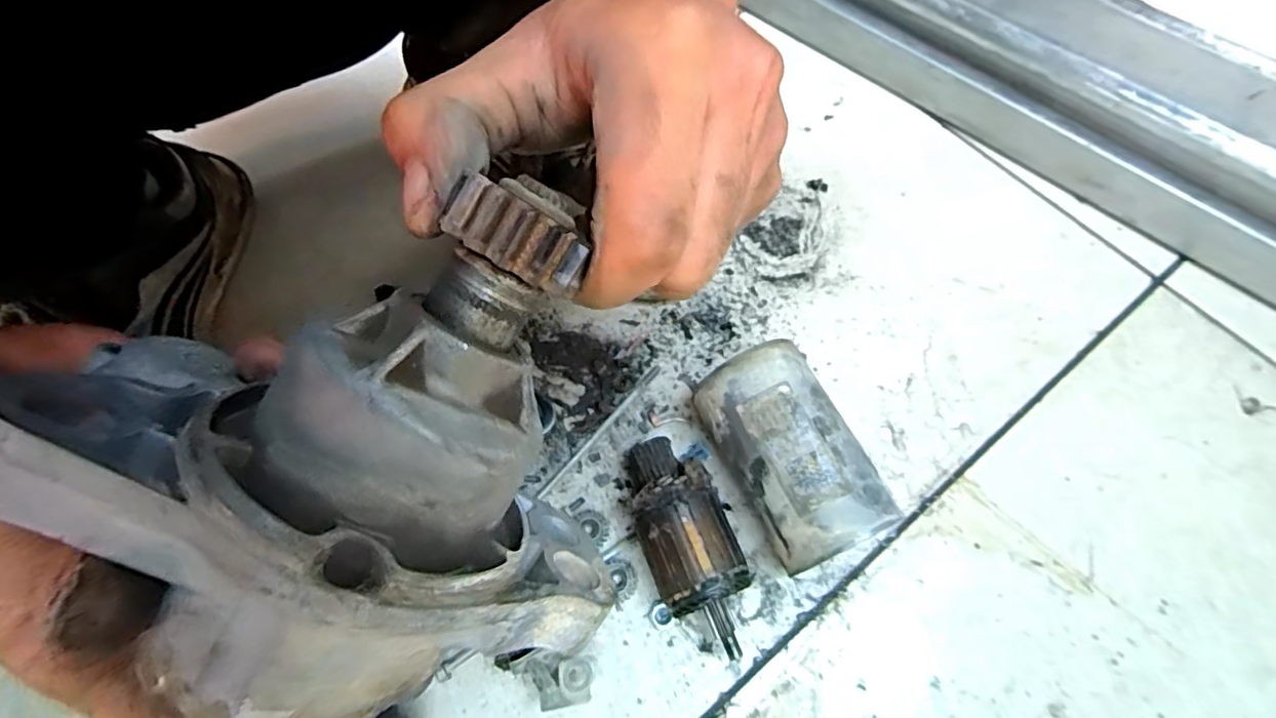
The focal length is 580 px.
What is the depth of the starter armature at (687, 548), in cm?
29.3
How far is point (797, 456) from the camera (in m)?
0.28
